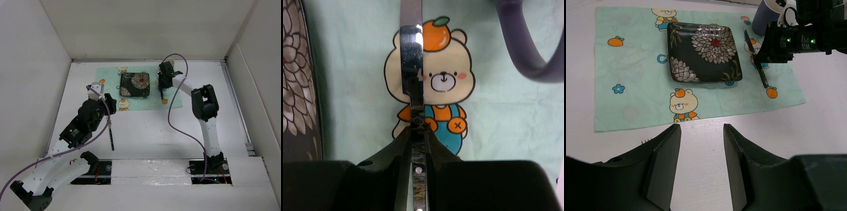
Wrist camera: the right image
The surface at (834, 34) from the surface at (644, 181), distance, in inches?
About 14.5in.
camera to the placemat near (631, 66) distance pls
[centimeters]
It's about 42.8cm away.
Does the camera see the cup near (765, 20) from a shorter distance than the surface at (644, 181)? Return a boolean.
false
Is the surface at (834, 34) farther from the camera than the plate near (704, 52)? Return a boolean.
false
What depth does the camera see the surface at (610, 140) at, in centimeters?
Close to 35.7cm.
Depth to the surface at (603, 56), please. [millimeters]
The camera is 419mm from the surface at (603, 56).
